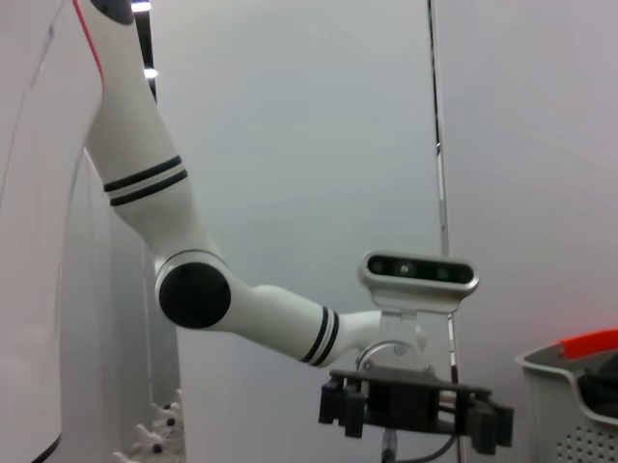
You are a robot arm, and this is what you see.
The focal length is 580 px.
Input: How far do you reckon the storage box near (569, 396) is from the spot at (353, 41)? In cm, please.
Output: about 49.6 cm
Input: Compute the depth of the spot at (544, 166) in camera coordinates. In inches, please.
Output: about 29.3 in
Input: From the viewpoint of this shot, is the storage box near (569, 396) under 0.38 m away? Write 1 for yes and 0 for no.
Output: 0
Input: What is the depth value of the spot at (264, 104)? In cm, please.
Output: about 77.9 cm
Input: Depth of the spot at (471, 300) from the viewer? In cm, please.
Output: about 75.9 cm
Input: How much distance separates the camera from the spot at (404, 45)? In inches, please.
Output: about 29.9 in
